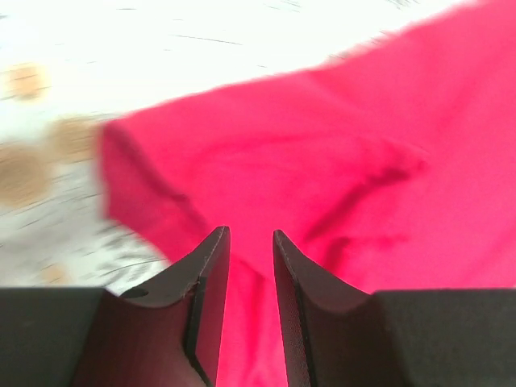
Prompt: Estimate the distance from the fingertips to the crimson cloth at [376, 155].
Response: Measured at the fingertips, my distance to the crimson cloth is 159 mm.

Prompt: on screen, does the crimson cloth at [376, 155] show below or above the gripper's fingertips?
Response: The crimson cloth at [376, 155] appears above the gripper's fingertips in the camera image.

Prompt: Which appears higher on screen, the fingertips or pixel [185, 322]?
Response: In the frame, the fingertips appear higher than pixel [185, 322].

